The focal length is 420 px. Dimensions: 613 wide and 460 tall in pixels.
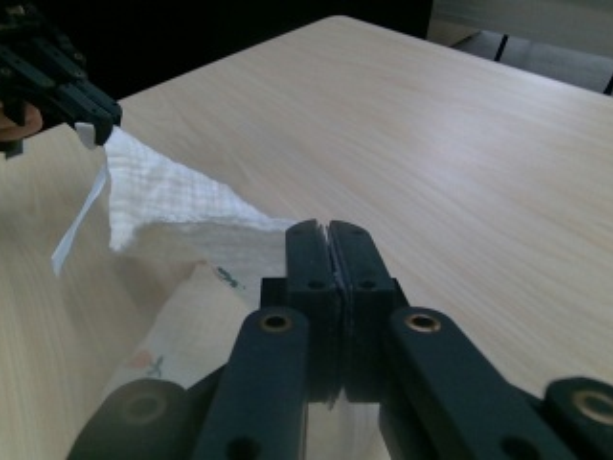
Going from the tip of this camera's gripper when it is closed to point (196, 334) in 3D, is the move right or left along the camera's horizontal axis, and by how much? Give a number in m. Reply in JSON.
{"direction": "left", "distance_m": 0.078}

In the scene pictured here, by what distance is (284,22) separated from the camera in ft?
3.653

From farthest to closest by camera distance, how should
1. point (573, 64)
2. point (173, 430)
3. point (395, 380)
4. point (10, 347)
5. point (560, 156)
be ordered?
point (573, 64)
point (560, 156)
point (10, 347)
point (395, 380)
point (173, 430)

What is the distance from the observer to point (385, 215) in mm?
341

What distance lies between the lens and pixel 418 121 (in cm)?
43.6

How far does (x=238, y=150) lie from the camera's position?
43.5cm

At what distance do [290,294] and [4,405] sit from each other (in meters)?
0.281

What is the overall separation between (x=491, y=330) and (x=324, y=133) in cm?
25.9

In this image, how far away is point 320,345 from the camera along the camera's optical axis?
0.078 meters

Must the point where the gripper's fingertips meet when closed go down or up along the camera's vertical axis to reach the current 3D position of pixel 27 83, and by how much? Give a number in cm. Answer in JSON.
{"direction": "up", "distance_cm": 9.8}

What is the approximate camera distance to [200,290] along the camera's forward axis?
0.306 m

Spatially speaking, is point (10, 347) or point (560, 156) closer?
point (10, 347)

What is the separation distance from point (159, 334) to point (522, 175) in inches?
12.44

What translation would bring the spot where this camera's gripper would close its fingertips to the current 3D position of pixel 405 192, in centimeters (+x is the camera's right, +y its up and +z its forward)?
(8.0, 3.8, 24.7)

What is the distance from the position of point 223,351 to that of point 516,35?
5.346 ft

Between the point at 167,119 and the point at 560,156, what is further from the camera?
the point at 167,119

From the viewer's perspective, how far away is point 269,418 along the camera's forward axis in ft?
0.162

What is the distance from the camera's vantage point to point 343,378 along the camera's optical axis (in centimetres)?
8.0

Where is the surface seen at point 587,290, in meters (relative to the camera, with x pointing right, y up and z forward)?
(0.180, -0.039, 0.274)

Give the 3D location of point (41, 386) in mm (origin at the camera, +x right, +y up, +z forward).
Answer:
(-174, -102, 263)

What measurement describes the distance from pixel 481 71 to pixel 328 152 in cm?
22.8

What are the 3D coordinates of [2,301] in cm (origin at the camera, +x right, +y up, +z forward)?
(-24.3, -5.8, 31.9)

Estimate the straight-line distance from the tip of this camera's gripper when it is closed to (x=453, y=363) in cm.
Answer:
5.7

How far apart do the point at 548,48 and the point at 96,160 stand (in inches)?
79.97

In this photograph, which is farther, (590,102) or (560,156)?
(590,102)

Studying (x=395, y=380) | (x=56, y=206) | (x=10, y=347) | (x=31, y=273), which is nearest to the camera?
(x=395, y=380)

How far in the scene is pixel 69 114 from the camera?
0.824 feet
